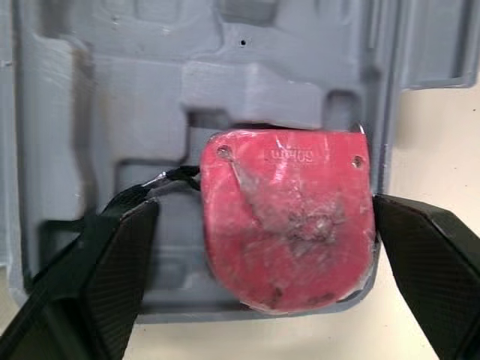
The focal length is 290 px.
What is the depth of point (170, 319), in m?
0.094
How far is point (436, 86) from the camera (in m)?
0.092
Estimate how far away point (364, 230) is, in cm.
8.9
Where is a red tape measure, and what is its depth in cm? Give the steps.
Position in the image: (288, 217)
Edge pixels: (280, 129), (296, 310)
Size in the image = √((296 − 280)² + (310 − 129)²) = 182 px
Physical size ≈ 5.4 cm
Distance = focal length × physical size ÷ size in the image = 290 × 5.4 ÷ 182 = 8.6 cm
